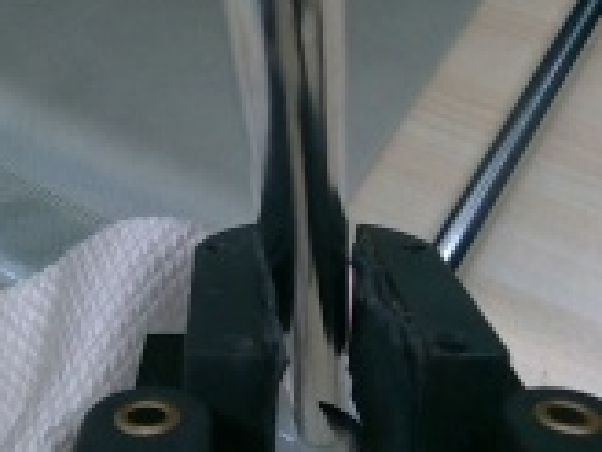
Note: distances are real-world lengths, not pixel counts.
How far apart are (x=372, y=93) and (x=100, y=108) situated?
0.08 meters

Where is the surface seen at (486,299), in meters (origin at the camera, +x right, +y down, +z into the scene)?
(0.042, 0.017, 0.186)

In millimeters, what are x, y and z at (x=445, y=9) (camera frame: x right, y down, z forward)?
(42, -64, 241)

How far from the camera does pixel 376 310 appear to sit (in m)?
0.09

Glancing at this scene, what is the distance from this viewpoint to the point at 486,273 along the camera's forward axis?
0.623 feet

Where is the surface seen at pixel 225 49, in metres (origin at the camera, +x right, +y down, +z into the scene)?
(-0.023, -0.052, 0.237)

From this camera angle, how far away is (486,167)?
0.21 meters

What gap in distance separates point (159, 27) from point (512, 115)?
108 mm

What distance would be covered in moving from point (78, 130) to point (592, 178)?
0.14m

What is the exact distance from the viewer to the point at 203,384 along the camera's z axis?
0.246 feet

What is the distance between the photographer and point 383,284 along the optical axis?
0.09 m

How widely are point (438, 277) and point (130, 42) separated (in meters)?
0.18

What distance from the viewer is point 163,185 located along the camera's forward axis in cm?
21.0

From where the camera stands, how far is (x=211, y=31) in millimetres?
242

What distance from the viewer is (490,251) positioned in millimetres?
193

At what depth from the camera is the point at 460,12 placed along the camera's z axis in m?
0.24
